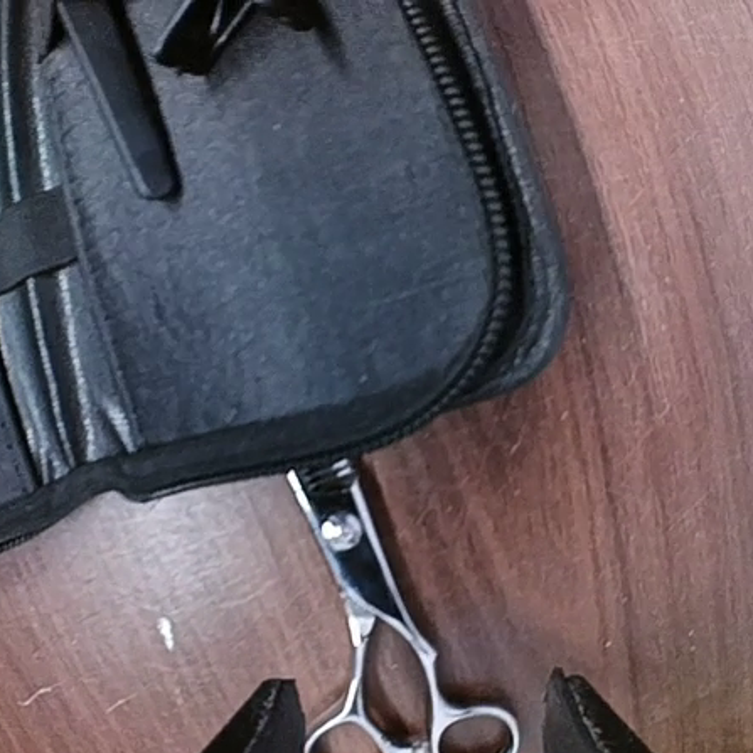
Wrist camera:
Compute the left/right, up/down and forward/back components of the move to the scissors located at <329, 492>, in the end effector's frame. left by 0.019 m; up by 0.023 m; forward by 0.037 m
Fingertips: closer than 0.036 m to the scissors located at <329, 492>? no
